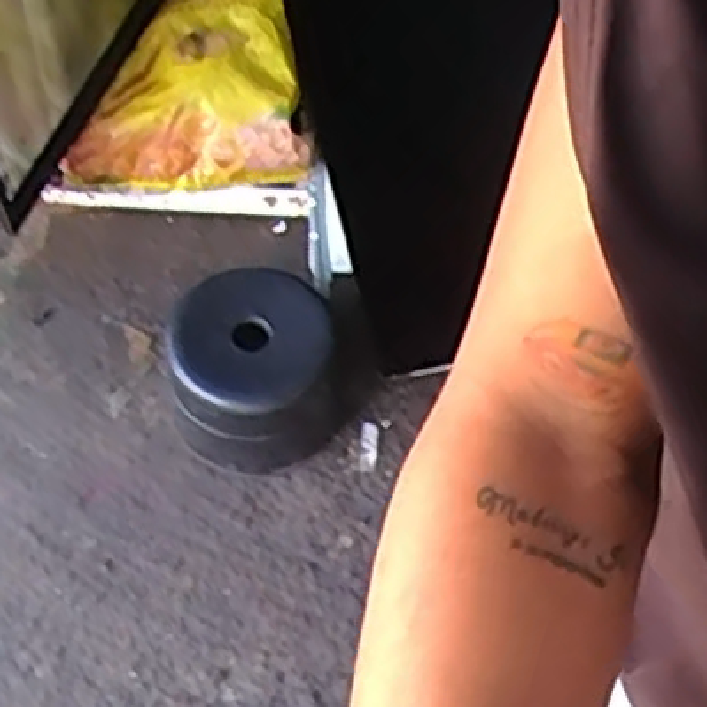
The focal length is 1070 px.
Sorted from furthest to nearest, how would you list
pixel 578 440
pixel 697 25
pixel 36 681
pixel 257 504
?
pixel 257 504 → pixel 36 681 → pixel 578 440 → pixel 697 25

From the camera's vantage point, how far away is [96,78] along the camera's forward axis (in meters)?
1.63

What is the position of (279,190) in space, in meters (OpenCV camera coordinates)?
(-0.116, -0.248, 1.683)

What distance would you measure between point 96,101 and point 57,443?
52.0 cm

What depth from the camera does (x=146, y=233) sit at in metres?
1.71

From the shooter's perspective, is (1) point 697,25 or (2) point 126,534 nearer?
(1) point 697,25

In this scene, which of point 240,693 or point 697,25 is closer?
point 697,25

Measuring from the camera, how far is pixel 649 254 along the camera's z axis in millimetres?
282

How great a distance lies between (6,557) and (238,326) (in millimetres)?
444

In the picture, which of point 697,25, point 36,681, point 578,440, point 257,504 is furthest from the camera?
point 257,504

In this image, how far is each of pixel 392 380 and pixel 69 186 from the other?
23.02 inches

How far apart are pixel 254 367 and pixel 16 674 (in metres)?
0.50

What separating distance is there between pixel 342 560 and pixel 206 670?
0.23 meters

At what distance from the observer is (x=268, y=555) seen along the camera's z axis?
4.734 feet

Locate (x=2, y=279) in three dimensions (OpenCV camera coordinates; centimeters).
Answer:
(-54.2, -11.3, 165.4)

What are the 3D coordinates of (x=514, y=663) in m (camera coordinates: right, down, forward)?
(0.051, 0.098, 0.332)

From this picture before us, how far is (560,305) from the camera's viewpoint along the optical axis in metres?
0.32

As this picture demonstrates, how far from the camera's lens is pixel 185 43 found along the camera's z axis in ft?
5.20

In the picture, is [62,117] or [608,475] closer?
[608,475]

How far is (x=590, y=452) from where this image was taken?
14.03 inches

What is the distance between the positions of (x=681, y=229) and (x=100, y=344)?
1.38 metres

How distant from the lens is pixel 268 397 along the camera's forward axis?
1.38m

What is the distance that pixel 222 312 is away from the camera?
143.2cm
